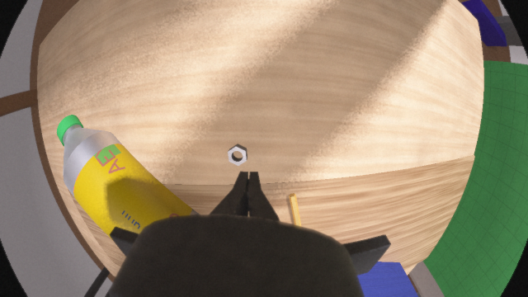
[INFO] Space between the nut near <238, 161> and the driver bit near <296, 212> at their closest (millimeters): 45 mm
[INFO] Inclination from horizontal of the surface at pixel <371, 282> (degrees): 90°
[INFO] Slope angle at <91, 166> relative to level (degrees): 56°
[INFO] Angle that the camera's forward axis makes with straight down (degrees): 19°
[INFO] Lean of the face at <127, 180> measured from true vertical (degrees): 11°
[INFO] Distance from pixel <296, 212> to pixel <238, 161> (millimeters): 66 mm
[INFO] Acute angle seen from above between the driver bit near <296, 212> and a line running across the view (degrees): 76°
